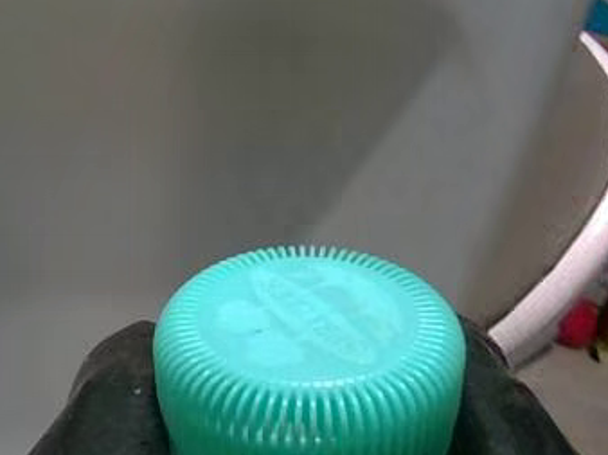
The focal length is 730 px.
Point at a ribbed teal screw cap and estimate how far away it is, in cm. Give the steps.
Pixel: (308, 364)
Opposite edges: (159, 397), (459, 397)
Apparent size = 459 - 159 = 300 px
True size ~ 2.8 cm
Distance = focal length * true size / apparent size = 730 * 2.8 / 300 = 6.8 cm
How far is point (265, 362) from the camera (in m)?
0.067
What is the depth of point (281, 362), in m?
0.067
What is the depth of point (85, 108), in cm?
20.3
